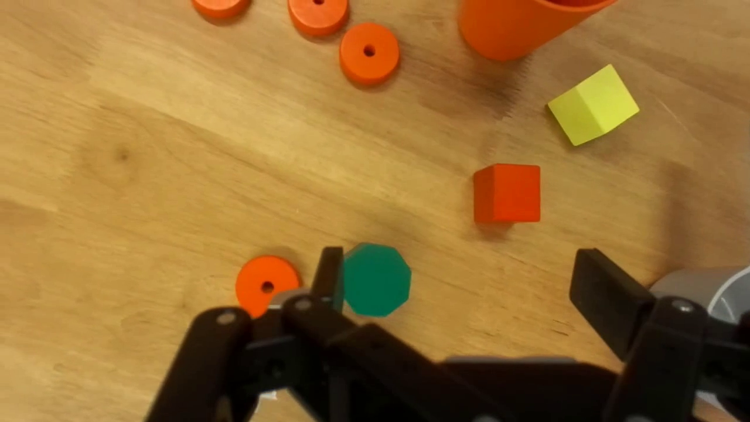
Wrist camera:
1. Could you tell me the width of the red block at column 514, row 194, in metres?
Around 0.040 metres.
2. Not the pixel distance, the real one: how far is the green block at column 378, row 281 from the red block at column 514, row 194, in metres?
Around 0.091 metres.
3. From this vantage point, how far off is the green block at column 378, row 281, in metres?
Around 0.224 metres.
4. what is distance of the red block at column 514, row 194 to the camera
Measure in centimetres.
Around 24.3 centimetres.
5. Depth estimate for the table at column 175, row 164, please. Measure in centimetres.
Around 25.3 centimetres.
